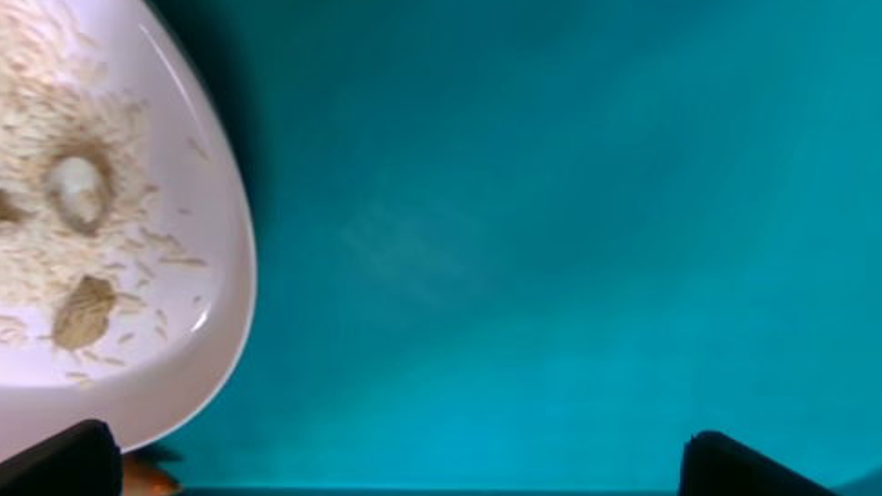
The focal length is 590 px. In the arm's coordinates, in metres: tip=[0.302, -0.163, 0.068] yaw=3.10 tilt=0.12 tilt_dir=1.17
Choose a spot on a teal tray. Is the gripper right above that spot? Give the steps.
Teal tray: pixel (604, 128)
Going straight down, the gripper lands at: (411, 224)
Gap right in the picture ≈ 0.046 m
Gap up in the picture ≈ 0.029 m
Picture right, in the arm's axes = (cos(yaw), sin(yaw)) = (cos(3.10), sin(3.10)) = (-0.999, 0.042)
Picture up, in the arm's axes = (-sin(yaw), cos(yaw)) = (-0.042, -0.999)
Move = gap right × picture right + gap up × picture up = 0.046 × (-0.999, 0.042) + 0.029 × (-0.042, -0.999) = (-0.047, -0.027) m
Goal = tip + move = (0.302, -0.163) + (-0.047, -0.027) = (0.255, -0.190) m
Length of the move = √((-0.047)² + (-0.027)²) = 0.054 m
Lined up (within 0.02 m)? 0.054 ≥ 0.02, so no
